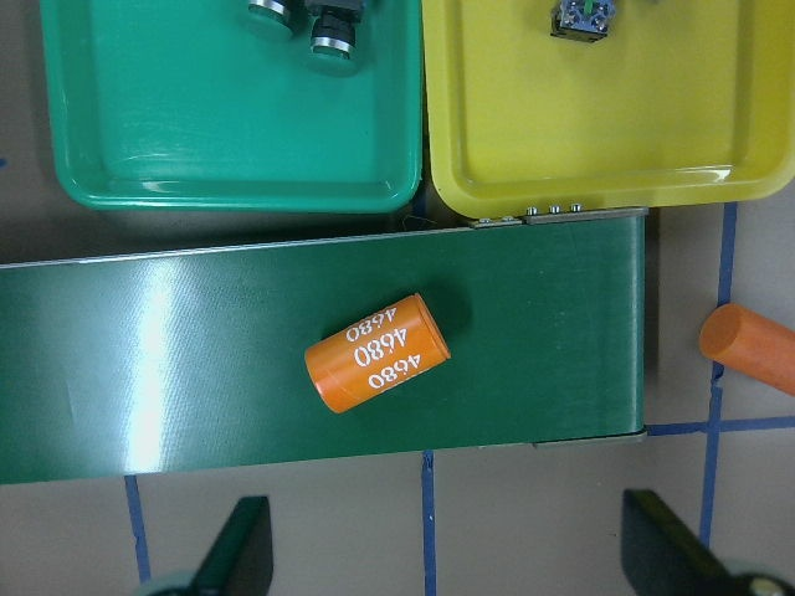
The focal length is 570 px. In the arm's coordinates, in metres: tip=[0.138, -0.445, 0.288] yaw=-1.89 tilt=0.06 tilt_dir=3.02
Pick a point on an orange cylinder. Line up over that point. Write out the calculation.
Orange cylinder: pixel (393, 344)
Going straight down, the gripper lands at: (417, 348)
Error right in the picture ≈ -0.015 m
Error up in the picture ≈ 0.003 m
Picture right, in the arm's axes = (cos(yaw), sin(yaw)) = (cos(-1.89), sin(-1.89)) = (-0.314, -0.949)
Picture up, in the arm's axes = (-sin(yaw), cos(yaw)) = (0.949, -0.314)
Move = error right * picture right + error up * picture up = -0.015 * (-0.314, -0.949) + 0.003 * (0.949, -0.314) = (0.008, 0.013) m
Goal = tip + move = (0.138, -0.445) + (0.008, 0.013) = (0.146, -0.432) m
Distance to move = sqrt(0.008^2 + 0.013^2) = 0.015 m
Lined up to begin with (within 0.02 m)? 0.015 < 0.02, so yes
